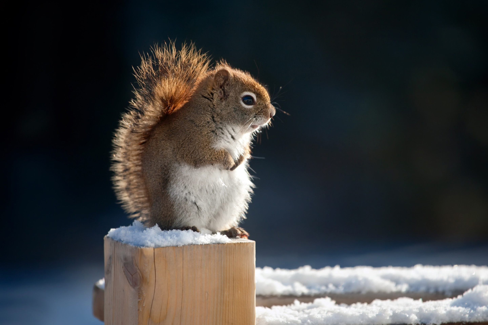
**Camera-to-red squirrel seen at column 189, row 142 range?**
50.1 cm

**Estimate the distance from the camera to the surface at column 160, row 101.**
54.0 cm

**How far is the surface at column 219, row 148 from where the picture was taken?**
50.7 cm

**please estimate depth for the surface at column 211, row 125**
51.1 cm

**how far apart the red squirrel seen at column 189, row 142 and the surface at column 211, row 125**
2.4 cm

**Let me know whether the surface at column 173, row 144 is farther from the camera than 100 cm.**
no

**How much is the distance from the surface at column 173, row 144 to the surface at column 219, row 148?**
3.5 cm

